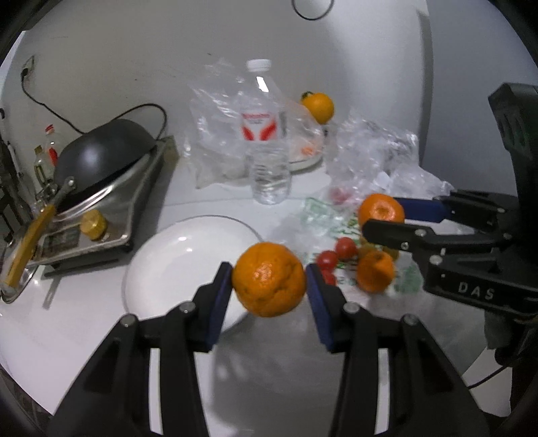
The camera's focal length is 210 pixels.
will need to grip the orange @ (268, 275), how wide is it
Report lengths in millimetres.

I'd say 41 millimetres.

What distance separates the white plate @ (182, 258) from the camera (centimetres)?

I'd say 25.0 centimetres.

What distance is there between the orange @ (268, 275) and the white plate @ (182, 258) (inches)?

Close to 7.5 inches.

